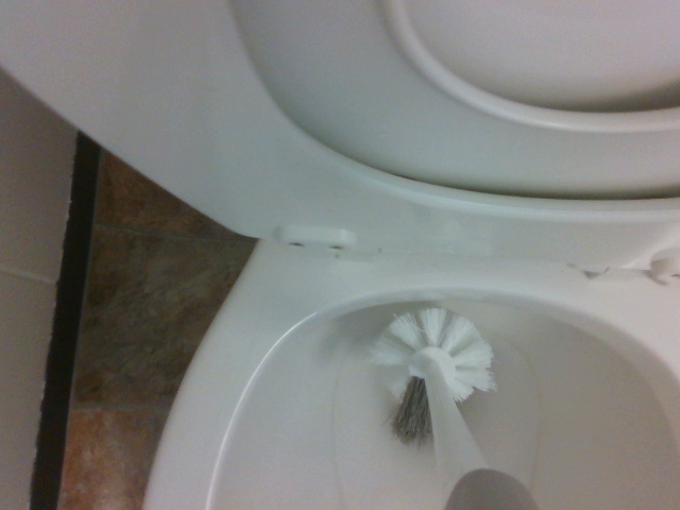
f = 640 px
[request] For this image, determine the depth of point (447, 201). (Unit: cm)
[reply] Point (447, 201) appears at a camera distance of 27 cm.
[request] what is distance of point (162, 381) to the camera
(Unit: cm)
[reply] The camera sees point (162, 381) at a depth of 68 cm.
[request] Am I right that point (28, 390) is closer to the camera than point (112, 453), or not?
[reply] Yes.
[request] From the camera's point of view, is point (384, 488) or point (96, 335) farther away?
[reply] Given point (96, 335) and point (384, 488), the farther one from the lens is point (96, 335).
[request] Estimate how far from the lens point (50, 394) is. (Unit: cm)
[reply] Point (50, 394) is at a depth of 61 cm.
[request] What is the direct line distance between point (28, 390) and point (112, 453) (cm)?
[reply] The distance from point (28, 390) to point (112, 453) is 13 cm.
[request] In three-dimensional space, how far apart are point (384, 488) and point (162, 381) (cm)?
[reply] Measured in 3D, the distance from point (384, 488) to point (162, 381) is 28 cm.
